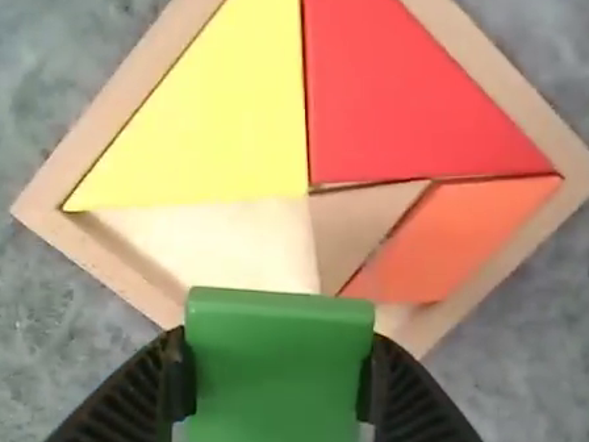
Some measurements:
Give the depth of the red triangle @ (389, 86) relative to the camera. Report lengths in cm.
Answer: That's 16.3 centimeters.
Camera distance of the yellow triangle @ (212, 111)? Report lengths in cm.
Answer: It's 16.1 centimeters away.
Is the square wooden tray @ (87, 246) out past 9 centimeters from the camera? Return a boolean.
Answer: True
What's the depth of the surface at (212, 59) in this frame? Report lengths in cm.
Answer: Roughly 15.7 centimeters from the viewpoint.
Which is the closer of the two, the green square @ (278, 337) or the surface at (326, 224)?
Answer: The green square @ (278, 337) is closest.
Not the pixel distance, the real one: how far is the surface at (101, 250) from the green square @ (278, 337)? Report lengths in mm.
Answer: Close to 72 millimeters.
